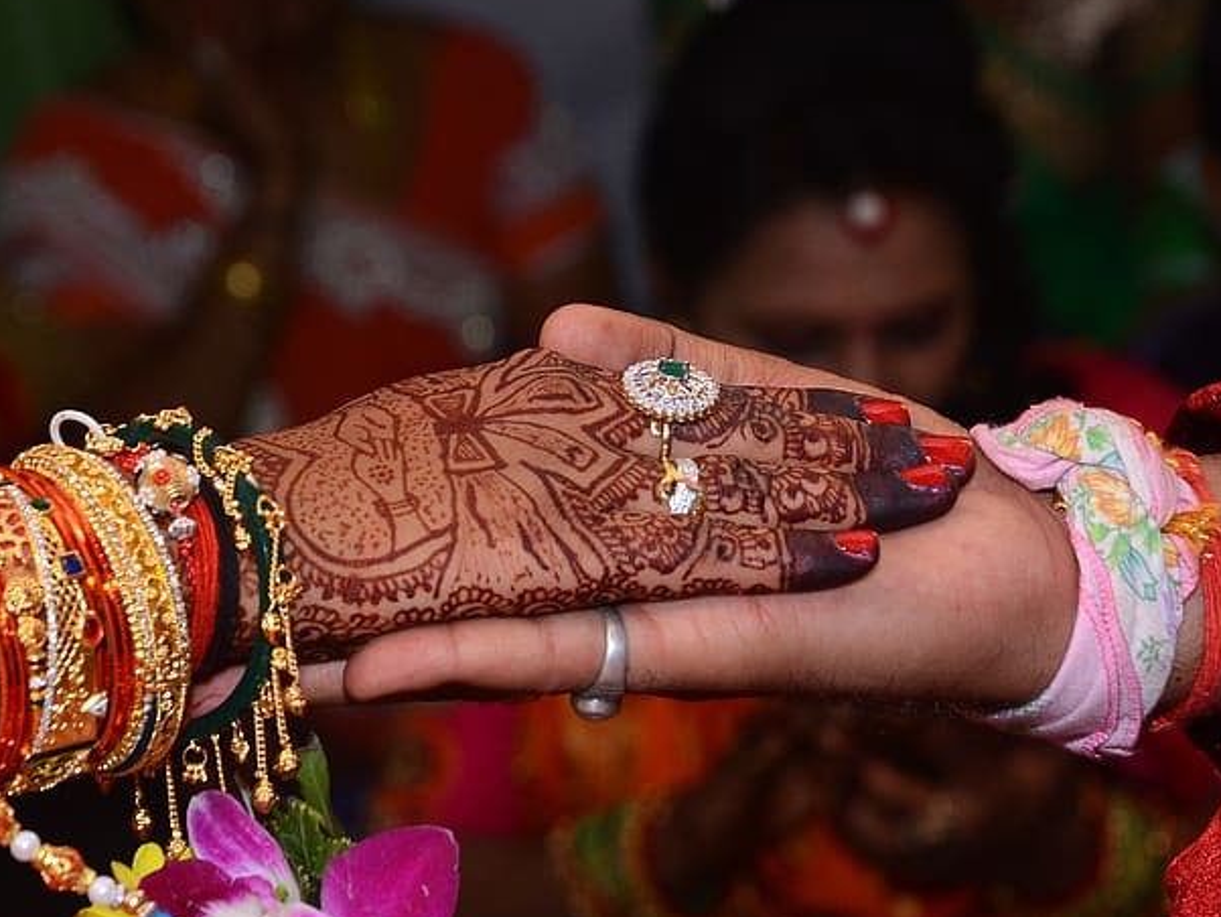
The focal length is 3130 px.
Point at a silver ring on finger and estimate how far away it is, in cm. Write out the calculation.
Pixel: (607, 672)
Opposite edges: (595, 719), (619, 613)
Size in the image = √((619 − 595)² + (719 − 613)²) = 109 px
True size ≈ 2.4 cm
Distance from the camera = focal length × true size / size in the image = 3130 × 2.4 / 109 = 68.9 cm
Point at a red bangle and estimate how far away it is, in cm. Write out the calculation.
Pixel: (1209, 601)
Opposite edges: (1193, 455), (1209, 704)
Size in the image = √((1209 − 1193)² + (704 − 455)²) = 250 px
True size ≈ 5.7 cm
Distance from the camera = focal length × true size / size in the image = 3130 × 5.7 / 250 = 71.4 cm
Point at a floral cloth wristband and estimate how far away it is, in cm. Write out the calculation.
Pixel: (1112, 569)
Opposite edges: (1092, 410), (1116, 751)
Size in the image = √((1116 − 1092)² + (751 − 410)²) = 342 px
True size ≈ 7.8 cm
Distance from the camera = focal length × true size / size in the image = 3130 × 7.8 / 342 = 71.4 cm
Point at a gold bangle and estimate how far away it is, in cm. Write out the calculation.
Pixel: (136, 599)
Opposite edges: (88, 453), (165, 753)
Size in the image = √((165 − 88)² + (753 − 453)²) = 310 px
True size ≈ 6.6 cm
Distance from the camera = focal length × true size / size in the image = 3130 × 6.6 / 310 = 66.6 cm
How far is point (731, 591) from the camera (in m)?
0.70
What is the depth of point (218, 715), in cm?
68.7
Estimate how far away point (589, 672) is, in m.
0.70
